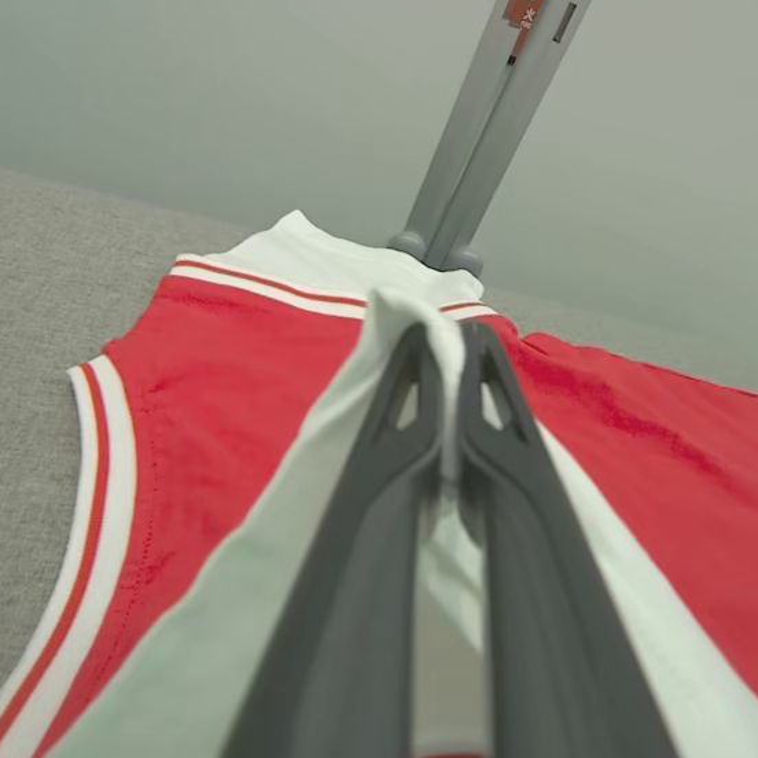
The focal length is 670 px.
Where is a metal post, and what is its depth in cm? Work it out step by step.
Pixel: (511, 69)
Opposite edges: (485, 23), (562, 57)
Size in the image = √((562 - 485)² + (57 - 23)²) = 84 px
Actual size ≈ 7.8 cm
Distance = focal length · actual size / size in the image = 670 · 7.8 / 84 = 62.2 cm
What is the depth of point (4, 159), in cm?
60.0
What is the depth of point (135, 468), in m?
0.208
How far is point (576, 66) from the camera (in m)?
0.619
